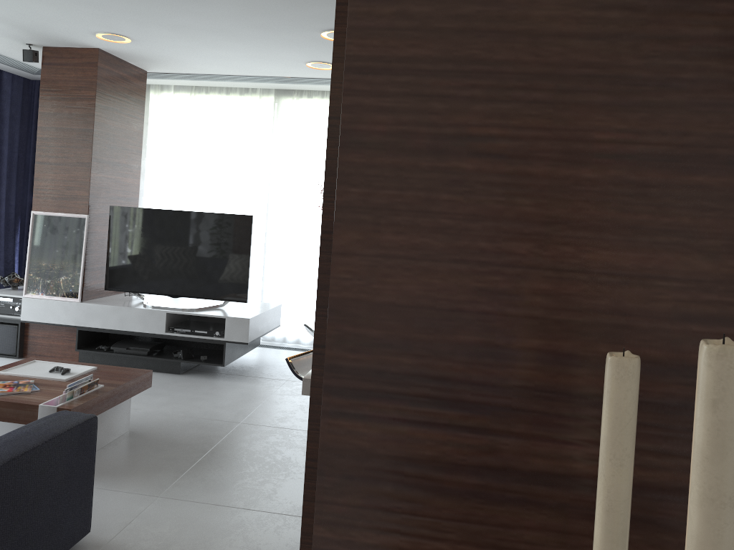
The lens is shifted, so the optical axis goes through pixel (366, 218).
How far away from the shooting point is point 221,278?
5086 mm

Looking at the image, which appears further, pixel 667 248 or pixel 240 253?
pixel 240 253

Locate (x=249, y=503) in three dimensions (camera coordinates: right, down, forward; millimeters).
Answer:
(-537, 1301, 2884)

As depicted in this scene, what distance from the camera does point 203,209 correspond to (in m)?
6.50

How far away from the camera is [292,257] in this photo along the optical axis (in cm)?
638

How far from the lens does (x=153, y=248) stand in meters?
5.18

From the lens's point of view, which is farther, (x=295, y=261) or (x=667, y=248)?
(x=295, y=261)

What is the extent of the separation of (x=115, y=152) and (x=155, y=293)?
129cm

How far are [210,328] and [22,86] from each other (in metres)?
3.65

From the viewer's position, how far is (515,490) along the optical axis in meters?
0.48

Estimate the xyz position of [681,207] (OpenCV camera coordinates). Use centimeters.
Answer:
(23, -1, 46)

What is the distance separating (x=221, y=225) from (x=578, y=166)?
15.8 ft

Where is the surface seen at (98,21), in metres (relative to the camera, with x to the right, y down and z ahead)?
(-1.83, -1.35, 4.32)

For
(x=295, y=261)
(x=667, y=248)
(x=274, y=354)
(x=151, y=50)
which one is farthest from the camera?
(x=295, y=261)

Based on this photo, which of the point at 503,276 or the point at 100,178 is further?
the point at 100,178

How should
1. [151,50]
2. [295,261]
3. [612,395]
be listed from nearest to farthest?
[612,395], [151,50], [295,261]

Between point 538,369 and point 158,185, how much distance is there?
657 cm

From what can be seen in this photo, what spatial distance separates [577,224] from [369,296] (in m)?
0.17

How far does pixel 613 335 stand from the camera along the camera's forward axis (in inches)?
18.3

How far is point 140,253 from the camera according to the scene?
519 cm

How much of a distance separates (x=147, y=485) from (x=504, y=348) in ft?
9.86

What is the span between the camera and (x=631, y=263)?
1.52ft

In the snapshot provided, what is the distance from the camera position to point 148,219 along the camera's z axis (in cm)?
518
